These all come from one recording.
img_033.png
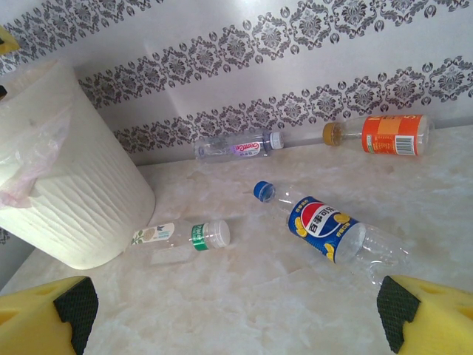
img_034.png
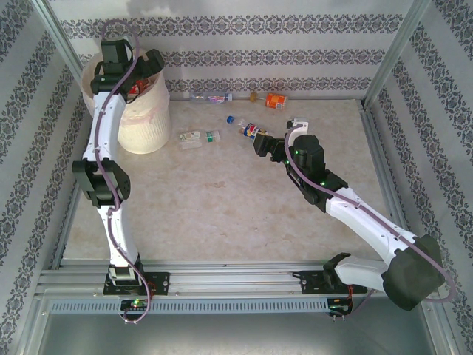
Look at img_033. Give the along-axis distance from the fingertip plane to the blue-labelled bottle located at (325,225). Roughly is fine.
Roughly 22 centimetres.
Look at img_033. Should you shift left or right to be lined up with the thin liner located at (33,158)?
Left.
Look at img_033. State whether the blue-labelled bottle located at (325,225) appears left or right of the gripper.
Right.
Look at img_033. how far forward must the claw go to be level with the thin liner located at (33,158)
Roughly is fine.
Roughly 28 centimetres.
